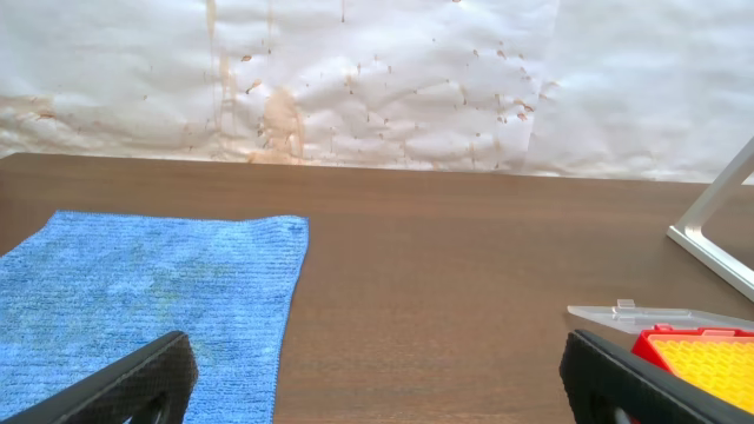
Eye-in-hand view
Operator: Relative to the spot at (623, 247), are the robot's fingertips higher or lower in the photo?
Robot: lower
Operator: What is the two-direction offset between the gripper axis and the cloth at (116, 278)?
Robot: 0.252 meters to the left; 0.140 meters down
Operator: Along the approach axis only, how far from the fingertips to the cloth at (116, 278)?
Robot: 0.205 meters
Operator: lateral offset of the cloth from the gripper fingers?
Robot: 0.252 meters to the left
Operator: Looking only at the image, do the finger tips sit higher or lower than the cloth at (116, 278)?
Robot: lower
